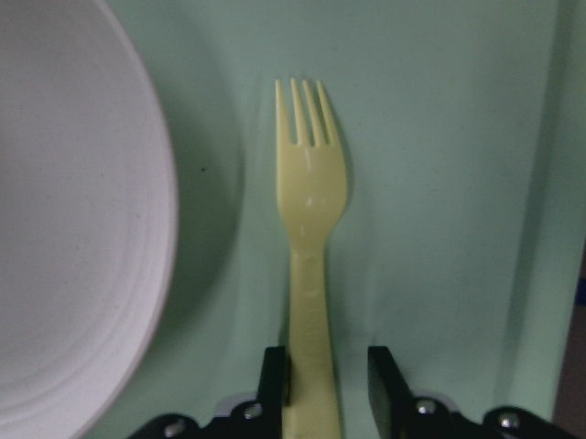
what correction lines the end effector up with the fork? horizontal and vertical
Reply in plain English. Answer: 0.7 cm to the left and 7.7 cm up, then it's aligned.
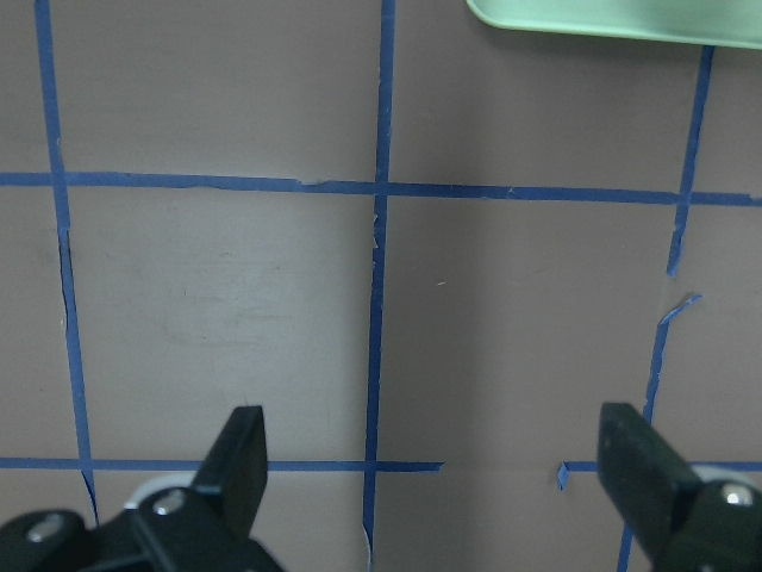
what correction lines the end effector up with the pale-green rectangular tray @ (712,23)? horizontal and vertical
Reply in plain English. Answer: 21.7 cm to the right and 17.4 cm up, then it's aligned.
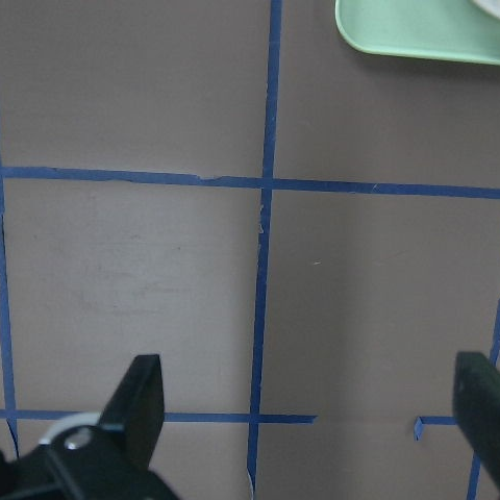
what correction lines the end effector up with the pale-green rectangular tray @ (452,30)? horizontal and vertical
Reply in plain English. Answer: 13.8 cm to the right and 16.9 cm up, then it's aligned.
